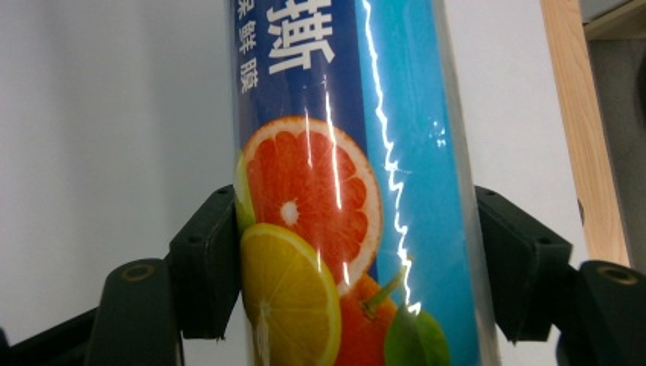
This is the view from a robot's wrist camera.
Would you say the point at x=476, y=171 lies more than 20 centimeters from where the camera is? Yes
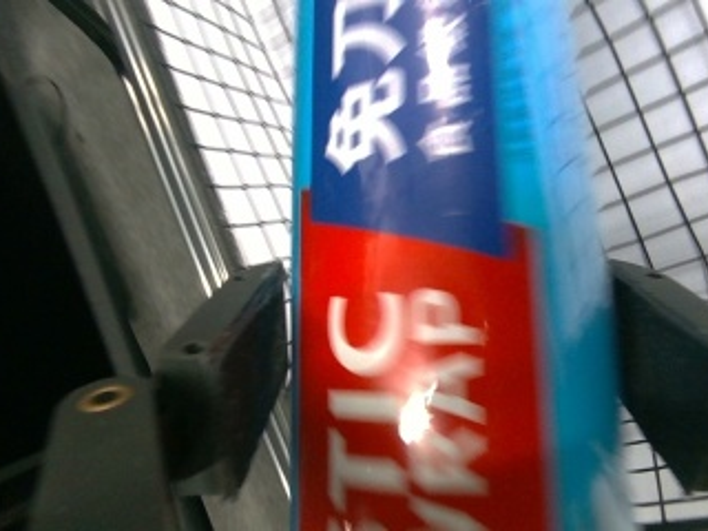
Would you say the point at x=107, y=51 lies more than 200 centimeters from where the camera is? No
